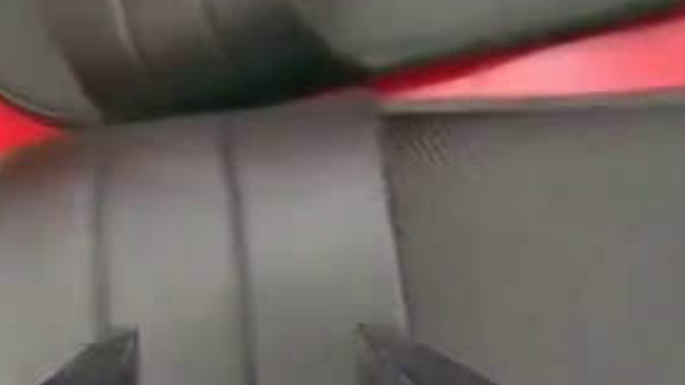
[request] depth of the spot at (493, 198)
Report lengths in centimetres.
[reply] 17.0 cm
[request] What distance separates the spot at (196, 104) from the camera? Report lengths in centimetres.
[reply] 22.1 cm
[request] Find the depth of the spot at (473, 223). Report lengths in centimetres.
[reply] 16.7 cm
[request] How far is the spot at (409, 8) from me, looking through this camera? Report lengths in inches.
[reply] 8.7 in
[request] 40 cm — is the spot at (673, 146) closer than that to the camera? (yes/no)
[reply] yes
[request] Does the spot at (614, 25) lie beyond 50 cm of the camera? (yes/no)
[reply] no
